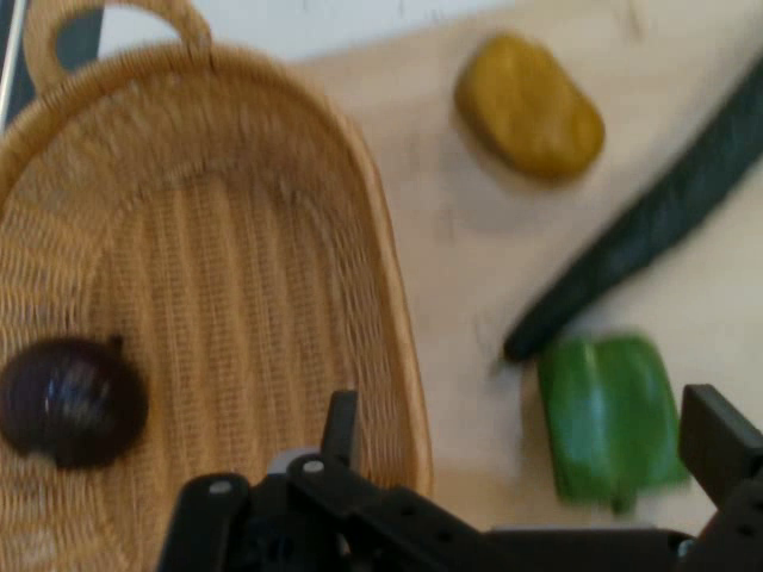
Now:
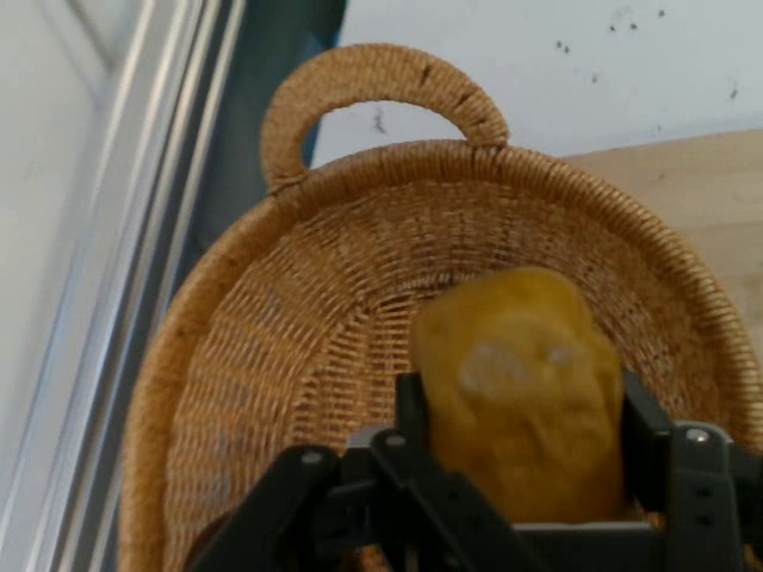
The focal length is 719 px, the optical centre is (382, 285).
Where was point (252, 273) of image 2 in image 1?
[35, 166]
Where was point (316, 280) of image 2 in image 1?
[94, 173]
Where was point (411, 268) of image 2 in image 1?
[172, 159]
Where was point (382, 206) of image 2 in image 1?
[135, 104]
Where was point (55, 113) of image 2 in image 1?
out of view
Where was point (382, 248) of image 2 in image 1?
[145, 141]
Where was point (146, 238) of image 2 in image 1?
out of view
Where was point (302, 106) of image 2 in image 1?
[47, 13]
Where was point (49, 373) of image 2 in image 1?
out of view
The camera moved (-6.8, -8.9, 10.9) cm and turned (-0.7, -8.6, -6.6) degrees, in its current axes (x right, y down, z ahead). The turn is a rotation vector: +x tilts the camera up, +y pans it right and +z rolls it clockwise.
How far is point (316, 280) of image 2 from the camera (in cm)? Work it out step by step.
In image 1: (94, 173)
Lens distortion: small
With the camera's turn undone = (94, 173) rotated by (0.7, 8.6, 6.6) degrees = (227, 144)
Disparity in y = 144 - 280 = -136 px
Pixels from centre = 144 - 285 = -141 px
Depth = (focal length · move down - pixels from centre · move ahead) / disparity = (719 · (-8.9) - (-141) · 10.9) / (-136) = (-6399.1 - (-1536.9)) / (-136) = -4862.2 / (-136) = 35.8 cm
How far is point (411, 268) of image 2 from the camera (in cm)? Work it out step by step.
In image 1: (172, 159)
Lens distortion: small
With the camera's turn undone = (172, 159) rotated by (0.7, 8.6, 6.6) degrees = (300, 137)
Disparity in y = 137 - 268 = -131 px
Pixels from centre = 137 - 285 = -148 px
Depth = (focal length · move down - pixels from centre · move ahead) / disparity = (719 · (-8.9) - (-148) · 10.9) / (-131) = (-6399.1 - (-1613.2)) / (-131) = -4785.9 / (-131) = 36.5 cm
